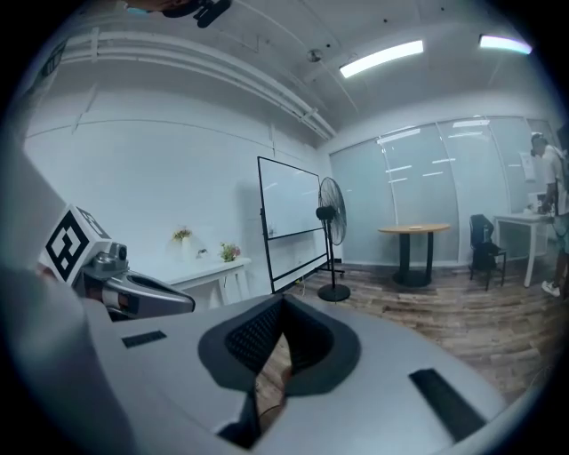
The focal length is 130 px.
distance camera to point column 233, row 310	0.08 m
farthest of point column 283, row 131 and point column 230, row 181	Point column 283, row 131
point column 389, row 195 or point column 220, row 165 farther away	Point column 389, row 195
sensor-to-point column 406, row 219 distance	1.88 m
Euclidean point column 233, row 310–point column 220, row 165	1.62 m
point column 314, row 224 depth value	2.01 m
